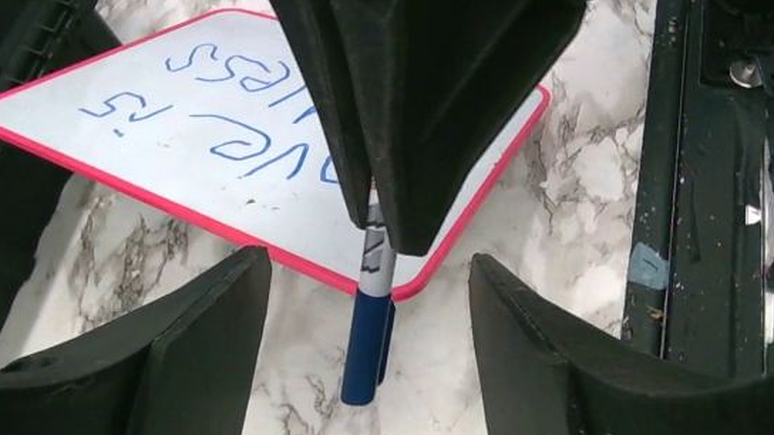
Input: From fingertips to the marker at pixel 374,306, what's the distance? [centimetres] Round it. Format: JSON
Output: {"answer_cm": 2}
